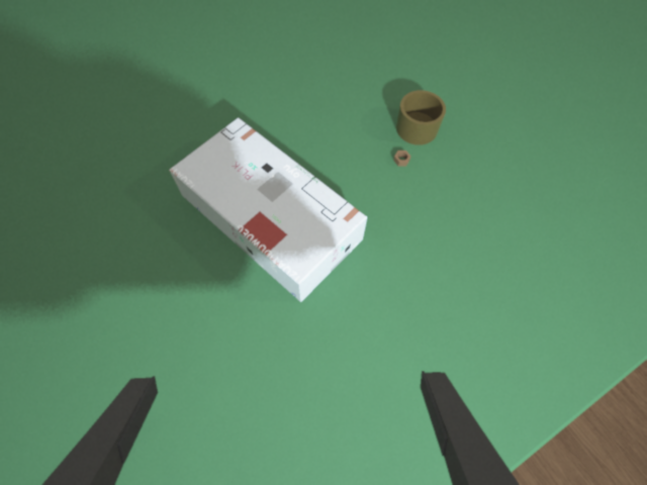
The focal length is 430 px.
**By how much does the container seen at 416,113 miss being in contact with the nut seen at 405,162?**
approximately 11 mm

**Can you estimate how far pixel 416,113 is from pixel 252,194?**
approximately 142 mm

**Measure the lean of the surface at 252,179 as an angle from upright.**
approximately 90°

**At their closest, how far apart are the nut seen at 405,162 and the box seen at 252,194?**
approximately 60 mm

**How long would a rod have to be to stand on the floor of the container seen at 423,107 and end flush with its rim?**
approximately 18 mm

